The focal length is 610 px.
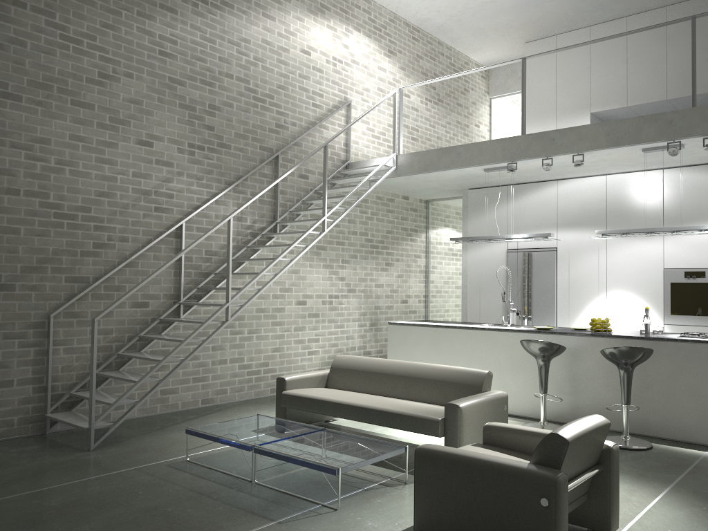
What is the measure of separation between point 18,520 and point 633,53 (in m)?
10.5

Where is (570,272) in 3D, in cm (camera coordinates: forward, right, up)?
(848, 299, -10)

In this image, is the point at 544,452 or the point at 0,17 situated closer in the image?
the point at 544,452

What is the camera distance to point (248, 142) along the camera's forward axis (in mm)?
7756

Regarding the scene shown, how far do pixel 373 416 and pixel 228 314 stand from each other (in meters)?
2.02

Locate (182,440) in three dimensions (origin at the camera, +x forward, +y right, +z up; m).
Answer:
(5.61, -1.57, -1.60)

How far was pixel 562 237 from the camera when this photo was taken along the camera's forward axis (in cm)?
857

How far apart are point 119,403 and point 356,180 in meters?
4.57

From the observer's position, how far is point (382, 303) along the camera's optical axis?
9837 mm

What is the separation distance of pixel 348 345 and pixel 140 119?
4.39 m

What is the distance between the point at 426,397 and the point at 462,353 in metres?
1.88

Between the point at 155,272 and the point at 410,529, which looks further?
the point at 155,272

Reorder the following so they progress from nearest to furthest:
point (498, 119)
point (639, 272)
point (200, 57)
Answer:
point (200, 57) < point (639, 272) < point (498, 119)

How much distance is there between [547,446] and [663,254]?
5580 millimetres

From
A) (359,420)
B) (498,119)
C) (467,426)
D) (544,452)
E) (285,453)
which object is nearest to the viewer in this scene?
(544,452)

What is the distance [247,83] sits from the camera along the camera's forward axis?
7.76 meters

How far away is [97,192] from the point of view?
6238 mm

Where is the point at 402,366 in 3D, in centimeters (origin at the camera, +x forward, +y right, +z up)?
(591, 47, -98)

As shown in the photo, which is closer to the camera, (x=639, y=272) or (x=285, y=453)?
(x=285, y=453)

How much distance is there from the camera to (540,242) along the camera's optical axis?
8.78m

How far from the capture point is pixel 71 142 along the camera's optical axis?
604 centimetres

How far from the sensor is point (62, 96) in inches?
235

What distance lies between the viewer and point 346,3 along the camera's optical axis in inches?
364
